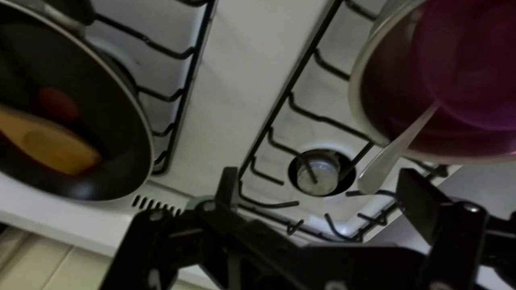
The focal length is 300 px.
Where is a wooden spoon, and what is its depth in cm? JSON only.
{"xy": [43, 139], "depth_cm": 37.1}
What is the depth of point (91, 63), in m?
0.312
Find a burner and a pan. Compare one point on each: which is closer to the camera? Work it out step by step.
Burner: at (327, 162), depth: about 42.3 cm
Pan: at (50, 63), depth: about 32.1 cm
Comparison: 32.1 < 42.3
Answer: pan
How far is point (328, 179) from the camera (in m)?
0.425
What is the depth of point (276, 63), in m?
0.328
